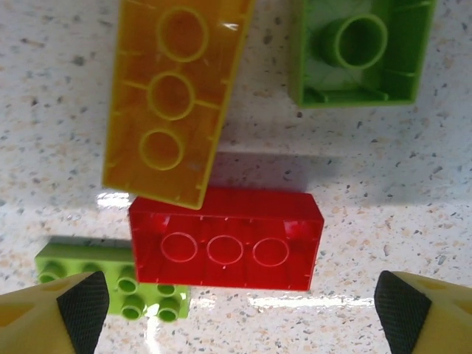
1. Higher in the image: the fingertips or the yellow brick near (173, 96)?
the yellow brick near (173, 96)
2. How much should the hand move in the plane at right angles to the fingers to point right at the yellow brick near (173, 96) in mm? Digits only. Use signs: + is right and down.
(-20, -57)
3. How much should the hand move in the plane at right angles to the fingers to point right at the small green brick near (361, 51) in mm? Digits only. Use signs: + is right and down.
(33, -69)
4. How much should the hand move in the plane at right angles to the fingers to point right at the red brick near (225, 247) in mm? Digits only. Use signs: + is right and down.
(-6, -6)
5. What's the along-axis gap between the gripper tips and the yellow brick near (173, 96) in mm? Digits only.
19
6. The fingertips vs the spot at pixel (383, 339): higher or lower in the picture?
higher
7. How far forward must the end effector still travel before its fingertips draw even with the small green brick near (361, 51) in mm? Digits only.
20
